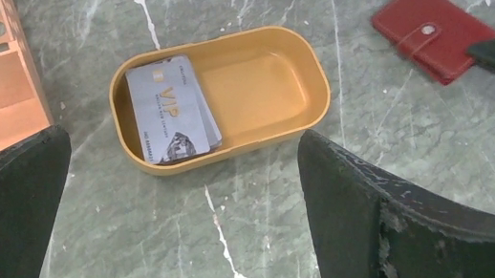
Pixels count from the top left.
Q: Of two statements, 'the card holder near (x=427, y=27) is left of the centre' and 'the card holder near (x=427, y=27) is right of the centre', which is true, the second or the first?
A: the second
Q: Would a small pan to the right move the card holder near (x=427, y=27) closer to the edge of the picture?
A: no
